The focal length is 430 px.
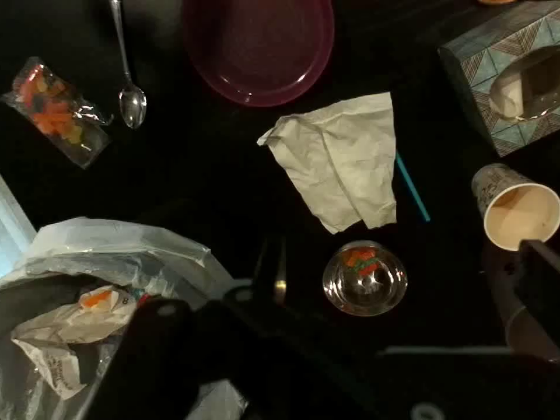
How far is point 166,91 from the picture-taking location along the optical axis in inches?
23.65

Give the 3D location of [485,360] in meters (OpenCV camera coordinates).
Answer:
(0.045, 0.033, 0.090)

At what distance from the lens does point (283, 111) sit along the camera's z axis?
0.589 metres

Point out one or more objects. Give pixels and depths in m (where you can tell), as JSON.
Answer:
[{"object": "glass bowl", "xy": [366, 280]}, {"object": "paper cup", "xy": [524, 216], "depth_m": 0.548}]

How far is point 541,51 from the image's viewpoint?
408 mm

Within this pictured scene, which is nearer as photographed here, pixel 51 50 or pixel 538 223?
pixel 538 223

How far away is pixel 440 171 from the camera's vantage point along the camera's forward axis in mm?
587

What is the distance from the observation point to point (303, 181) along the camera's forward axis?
24.57 inches

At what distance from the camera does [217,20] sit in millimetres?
550

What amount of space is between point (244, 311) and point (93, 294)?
17.72 inches

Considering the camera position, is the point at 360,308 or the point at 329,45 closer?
the point at 329,45

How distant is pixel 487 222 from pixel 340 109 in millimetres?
242

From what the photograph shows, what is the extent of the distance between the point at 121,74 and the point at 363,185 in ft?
1.196

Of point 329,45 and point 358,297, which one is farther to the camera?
point 358,297

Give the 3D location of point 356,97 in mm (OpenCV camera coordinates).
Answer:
(102, -150, 565)

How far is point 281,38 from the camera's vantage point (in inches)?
21.52

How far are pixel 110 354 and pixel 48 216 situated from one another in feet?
0.870

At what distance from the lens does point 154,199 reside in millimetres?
670
